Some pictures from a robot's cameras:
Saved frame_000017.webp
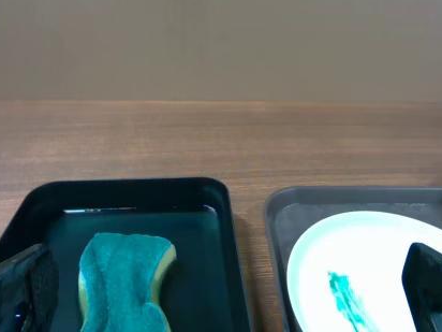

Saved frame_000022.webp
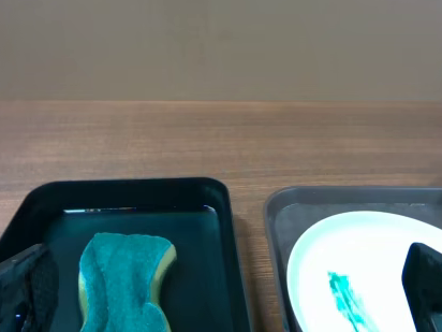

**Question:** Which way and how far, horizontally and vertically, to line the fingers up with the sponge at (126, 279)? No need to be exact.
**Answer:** That's 0.08 metres left and 0.13 metres down.

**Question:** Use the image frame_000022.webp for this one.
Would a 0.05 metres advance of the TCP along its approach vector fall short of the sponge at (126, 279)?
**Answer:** Yep.

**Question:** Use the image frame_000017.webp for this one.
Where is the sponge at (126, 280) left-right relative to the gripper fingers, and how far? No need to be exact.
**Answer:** Should be 0.08 metres left.

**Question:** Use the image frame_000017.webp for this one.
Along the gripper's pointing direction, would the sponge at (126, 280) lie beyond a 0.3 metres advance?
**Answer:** Nope.

